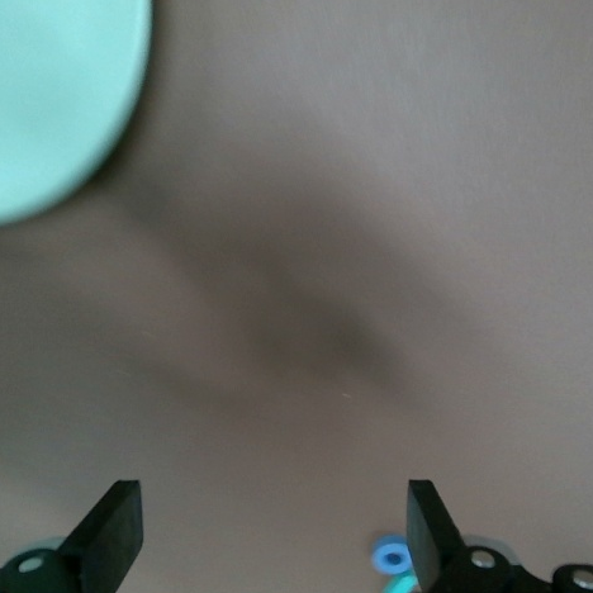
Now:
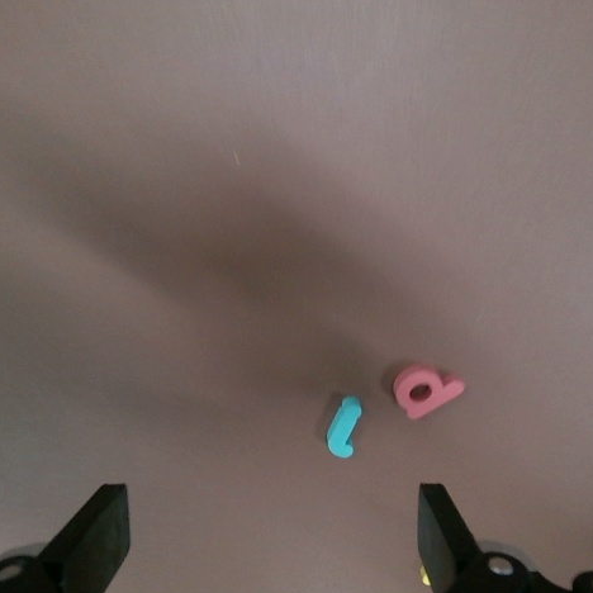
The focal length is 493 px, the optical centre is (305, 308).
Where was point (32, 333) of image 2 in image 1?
[171, 493]
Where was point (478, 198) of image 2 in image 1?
[533, 438]
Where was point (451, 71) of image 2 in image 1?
[523, 354]
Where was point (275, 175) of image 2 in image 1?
[377, 409]
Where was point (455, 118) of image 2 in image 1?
[522, 385]
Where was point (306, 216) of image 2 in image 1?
[396, 438]
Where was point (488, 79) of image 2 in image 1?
[551, 361]
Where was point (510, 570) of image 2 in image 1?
on the gripper
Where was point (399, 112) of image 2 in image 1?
[479, 377]
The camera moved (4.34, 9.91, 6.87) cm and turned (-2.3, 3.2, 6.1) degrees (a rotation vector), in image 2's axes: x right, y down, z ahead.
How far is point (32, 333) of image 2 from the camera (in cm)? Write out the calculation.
Match in image 1: (171, 493)
Lens distortion: small
Corrected for the turn = (171, 493) rotated by (2.3, -3.2, -6.1) degrees = (163, 488)
Shift in y = 488 - 333 = 155 px
Pixels from centre = 488 - 308 = 180 px
Depth = (focal length · move down - pixels from centre · move ahead) / shift = (493 · 9.91 - 180 · 6.87) / 155 = (4885.63 - 1236.6) / 155 = 3649.03 / 155 = 23.5 cm
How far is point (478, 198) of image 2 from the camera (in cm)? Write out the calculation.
Match in image 1: (533, 438)
Lens distortion: small
Corrected for the turn = (533, 438) rotated by (2.3, -3.2, -6.1) degrees = (510, 392)
Shift in y = 392 - 198 = 194 px
Pixels from centre = 392 - 308 = 84 px
Depth = (focal length · move down - pixels from centre · move ahead) / shift = (493 · 9.91 - 84 · 6.87) / 194 = (4885.63 - 577.08) / 194 = 4308.55 / 194 = 22.2 cm
